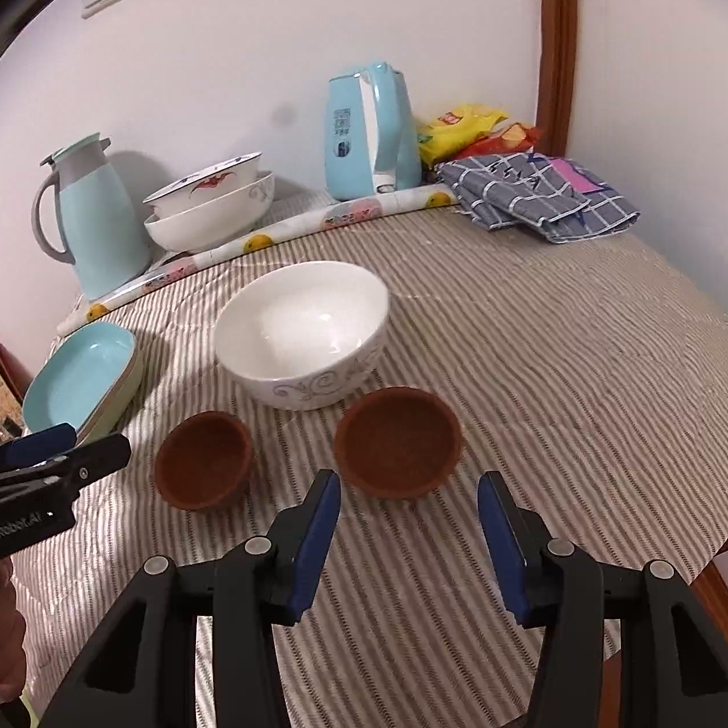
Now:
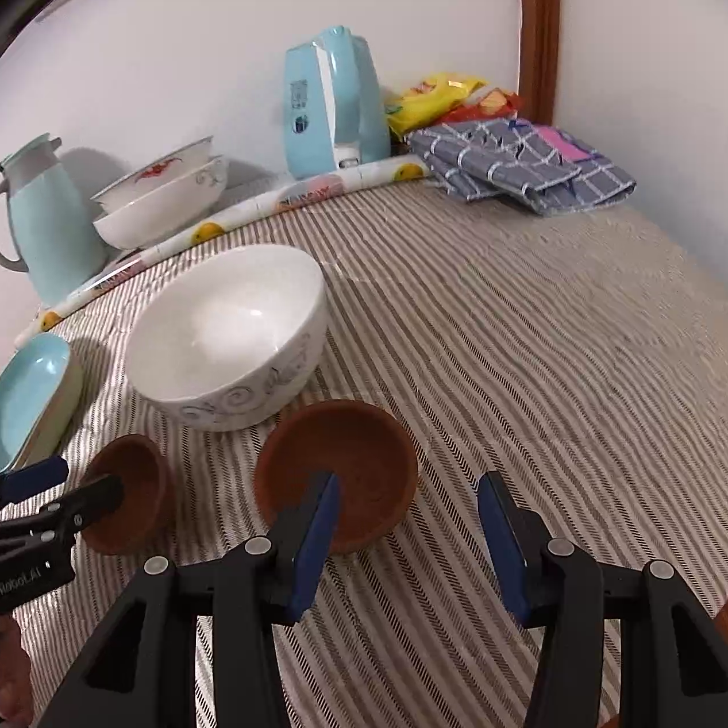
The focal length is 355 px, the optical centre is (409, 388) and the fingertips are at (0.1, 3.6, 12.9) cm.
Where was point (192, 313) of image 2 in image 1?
[270, 313]
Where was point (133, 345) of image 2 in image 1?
[218, 335]
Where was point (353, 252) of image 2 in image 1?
[395, 270]
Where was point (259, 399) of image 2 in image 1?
[341, 383]
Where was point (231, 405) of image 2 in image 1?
[319, 386]
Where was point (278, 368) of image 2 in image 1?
[359, 359]
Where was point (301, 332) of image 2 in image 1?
[376, 334]
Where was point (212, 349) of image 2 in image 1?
[290, 343]
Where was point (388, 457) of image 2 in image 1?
[438, 429]
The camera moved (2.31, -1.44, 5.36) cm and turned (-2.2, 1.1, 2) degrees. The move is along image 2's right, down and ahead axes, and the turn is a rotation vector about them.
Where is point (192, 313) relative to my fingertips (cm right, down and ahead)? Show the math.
Same point in image 1: (270, 313)
Lens distortion: too large to triangulate
Depth ≈ 19.5 cm
Right of the camera ≈ -14.0 cm
Down from the camera ≈ -4.9 cm
Offset = (right, down, depth) - fingertips = (-14.0, -4.9, 19.5) - (0.1, 3.6, 12.9) = (-14.1, -8.5, 6.6) cm
Would the fingertips close on that exact spot? no
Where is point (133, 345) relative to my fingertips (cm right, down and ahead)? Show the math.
Same point in image 1: (218, 335)
Lens distortion: too large to triangulate
Depth ≈ 15.4 cm
Right of the camera ≈ -15.6 cm
Down from the camera ≈ -2.4 cm
Offset = (right, down, depth) - fingertips = (-15.6, -2.4, 15.4) - (0.1, 3.6, 12.9) = (-15.7, -6.0, 2.5) cm
Would the fingertips close on that exact spot? no
